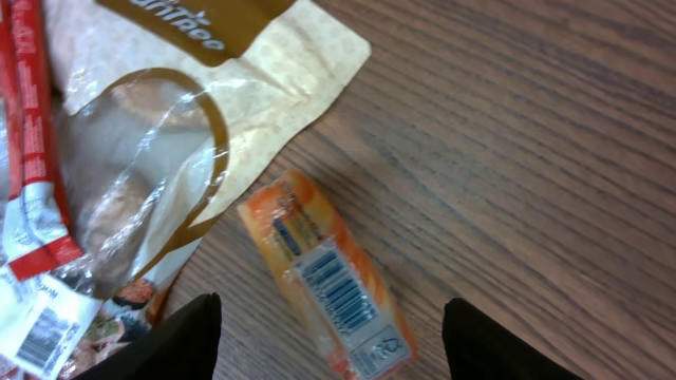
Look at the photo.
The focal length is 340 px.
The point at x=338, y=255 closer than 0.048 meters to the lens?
no
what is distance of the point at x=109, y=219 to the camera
The camera is 0.138 meters from the point at x=109, y=219.
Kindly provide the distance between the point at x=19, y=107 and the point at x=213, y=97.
Looks like 0.084 meters.
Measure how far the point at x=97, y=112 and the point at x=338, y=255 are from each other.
The distance is about 0.123 meters.
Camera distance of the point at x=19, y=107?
It's about 0.144 meters away.
